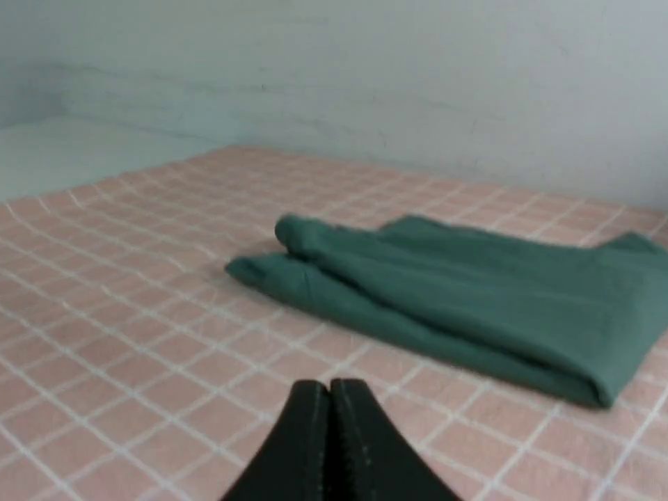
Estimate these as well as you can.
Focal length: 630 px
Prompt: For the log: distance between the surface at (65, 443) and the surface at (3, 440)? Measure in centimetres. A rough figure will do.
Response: 5

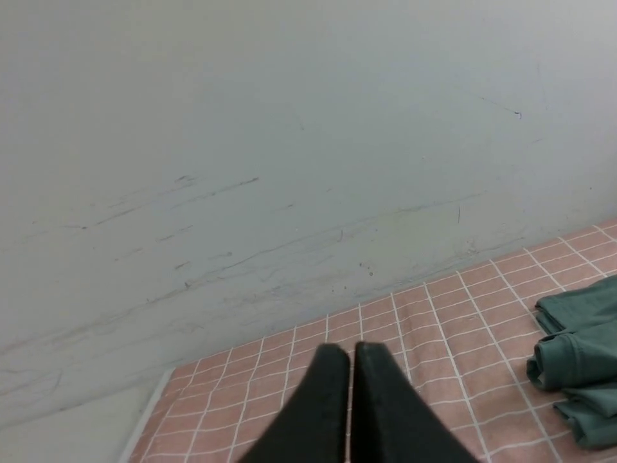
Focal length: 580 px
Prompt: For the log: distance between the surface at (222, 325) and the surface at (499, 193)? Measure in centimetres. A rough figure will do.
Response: 42

